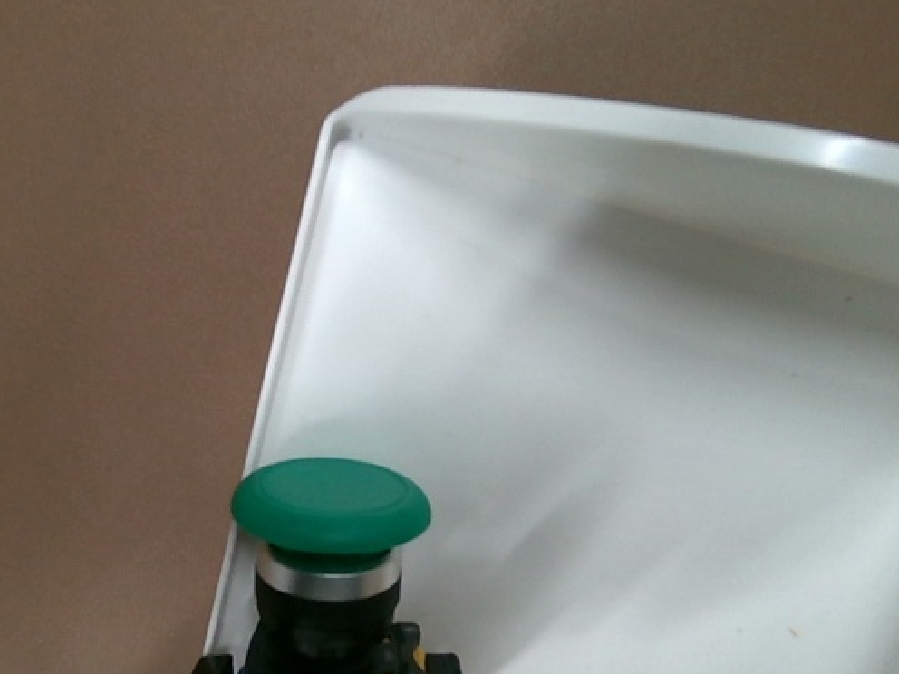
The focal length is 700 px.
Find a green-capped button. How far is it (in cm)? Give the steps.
Location: (343, 506)
Endpoints: (232, 507), (428, 507)
Apparent size = 428 - 232 = 196 px
Real size ≈ 3.8 cm
Distance from the camera = focal length · real size / apparent size = 700 · 3.8 / 196 = 13.6 cm
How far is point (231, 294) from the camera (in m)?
0.23
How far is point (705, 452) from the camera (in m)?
0.16
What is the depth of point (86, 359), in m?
0.23
